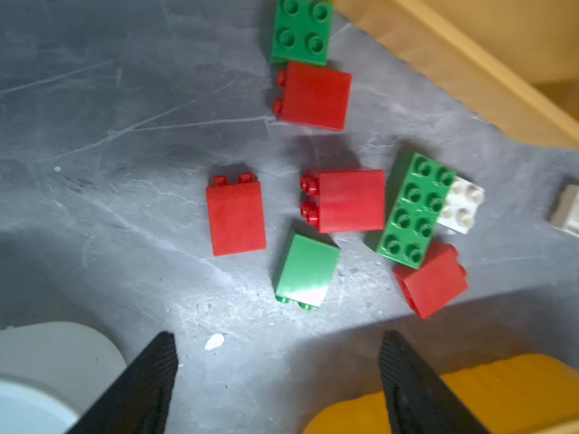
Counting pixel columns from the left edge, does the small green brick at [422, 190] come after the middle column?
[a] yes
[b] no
[a] yes

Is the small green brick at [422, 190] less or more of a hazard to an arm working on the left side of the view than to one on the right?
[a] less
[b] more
[a] less

